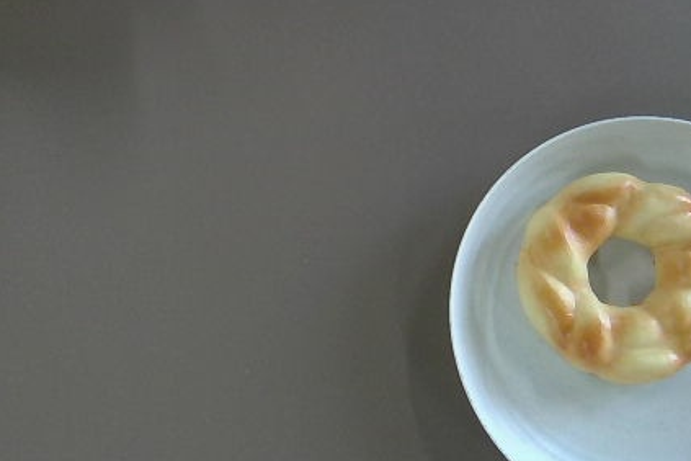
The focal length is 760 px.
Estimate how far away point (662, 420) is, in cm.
37.5
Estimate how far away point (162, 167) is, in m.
0.41
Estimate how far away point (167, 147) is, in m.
0.41
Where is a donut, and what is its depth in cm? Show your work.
Position in the image: (639, 342)
Edge pixels: (563, 190), (685, 366)
Size in the image = sqrt((685 - 563)^2 + (366 - 190)^2) = 214 px
True size ≈ 10.1 cm
Distance from the camera = focal length * true size / size in the image = 760 * 10.1 / 214 = 35.9 cm
